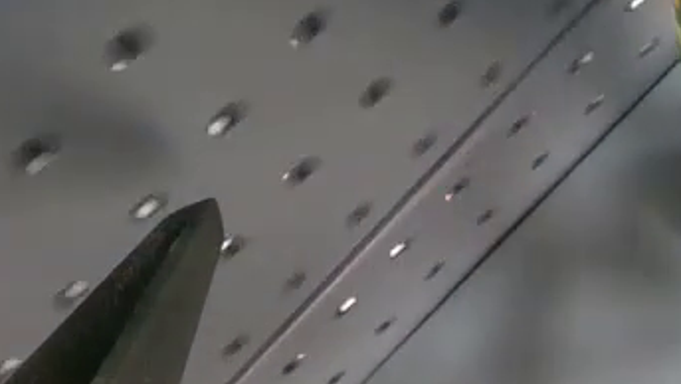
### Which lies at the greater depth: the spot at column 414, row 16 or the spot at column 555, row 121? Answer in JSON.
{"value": "spot at column 555, row 121"}

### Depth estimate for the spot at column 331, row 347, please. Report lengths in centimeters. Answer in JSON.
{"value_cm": 18.8}

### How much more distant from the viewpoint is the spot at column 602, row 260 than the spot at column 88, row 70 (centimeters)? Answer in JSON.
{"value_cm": 8.3}

